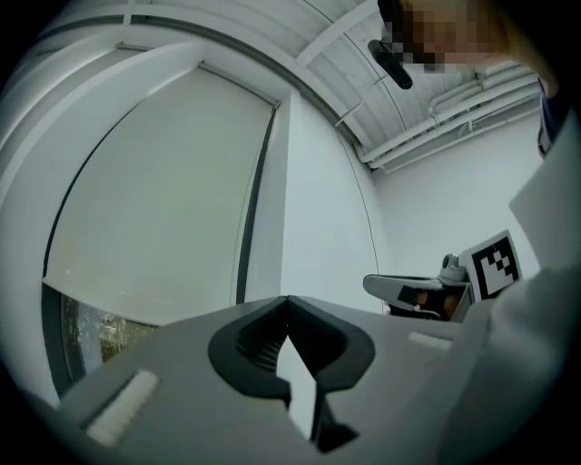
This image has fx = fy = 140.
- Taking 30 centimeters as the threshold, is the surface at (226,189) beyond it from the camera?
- yep
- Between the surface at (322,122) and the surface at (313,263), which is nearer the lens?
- the surface at (313,263)
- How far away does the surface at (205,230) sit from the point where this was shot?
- approximately 45.7 centimeters
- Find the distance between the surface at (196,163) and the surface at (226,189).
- approximately 17.1 centimeters
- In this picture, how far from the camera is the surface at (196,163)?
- approximately 48.1 centimeters
